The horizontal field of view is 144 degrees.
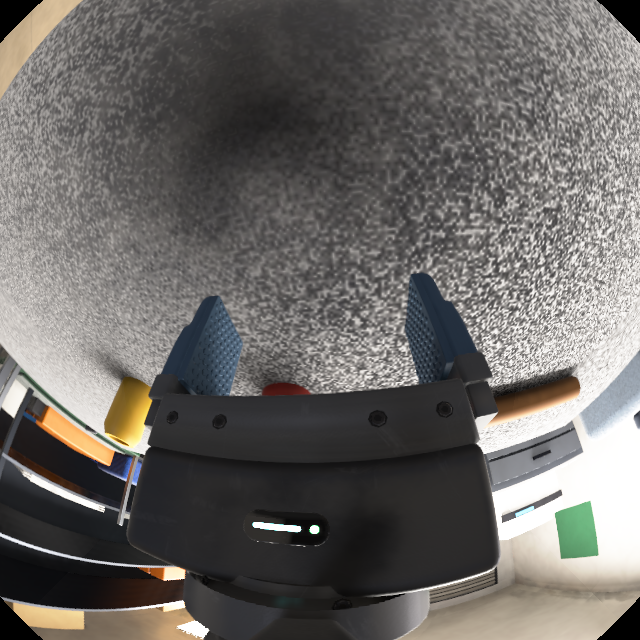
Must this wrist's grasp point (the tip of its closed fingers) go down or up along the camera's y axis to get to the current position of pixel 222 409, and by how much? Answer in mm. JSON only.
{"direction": "down", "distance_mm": 30}

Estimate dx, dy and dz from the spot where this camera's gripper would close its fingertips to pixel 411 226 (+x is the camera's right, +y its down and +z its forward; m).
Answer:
(0.057, -0.052, 0.007)

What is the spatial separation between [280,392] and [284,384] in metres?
0.010

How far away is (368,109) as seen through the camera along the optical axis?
0.094 m

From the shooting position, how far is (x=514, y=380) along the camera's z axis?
10.40 inches

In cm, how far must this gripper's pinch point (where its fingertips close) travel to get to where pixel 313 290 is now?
4.6

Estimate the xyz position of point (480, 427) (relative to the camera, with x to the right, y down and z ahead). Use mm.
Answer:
(52, 35, 66)

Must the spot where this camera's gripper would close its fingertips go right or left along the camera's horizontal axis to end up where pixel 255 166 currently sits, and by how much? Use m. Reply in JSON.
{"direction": "left", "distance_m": 0.032}

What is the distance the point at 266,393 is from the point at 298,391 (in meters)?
0.033

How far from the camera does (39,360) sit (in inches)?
11.18

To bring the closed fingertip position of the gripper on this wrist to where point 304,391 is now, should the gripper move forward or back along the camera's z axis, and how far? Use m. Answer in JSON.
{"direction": "forward", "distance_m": 0.127}

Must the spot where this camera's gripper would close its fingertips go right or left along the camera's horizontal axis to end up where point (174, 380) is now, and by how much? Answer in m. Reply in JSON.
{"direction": "left", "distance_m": 0.054}

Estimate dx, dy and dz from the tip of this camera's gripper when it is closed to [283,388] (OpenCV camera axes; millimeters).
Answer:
(-35, 73, 119)

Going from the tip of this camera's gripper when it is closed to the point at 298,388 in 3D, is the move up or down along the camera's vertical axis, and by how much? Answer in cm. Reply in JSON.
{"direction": "down", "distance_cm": 7.5}

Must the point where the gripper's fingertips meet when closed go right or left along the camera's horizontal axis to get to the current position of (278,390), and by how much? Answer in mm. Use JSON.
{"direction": "left", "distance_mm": 40}

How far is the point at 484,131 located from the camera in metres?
0.092

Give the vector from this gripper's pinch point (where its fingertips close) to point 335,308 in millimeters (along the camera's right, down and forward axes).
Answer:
(13, -4, 53)

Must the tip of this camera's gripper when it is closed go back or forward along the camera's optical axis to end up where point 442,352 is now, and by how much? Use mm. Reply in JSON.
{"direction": "back", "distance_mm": 52}

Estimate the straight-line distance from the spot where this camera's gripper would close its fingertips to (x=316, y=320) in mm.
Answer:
62
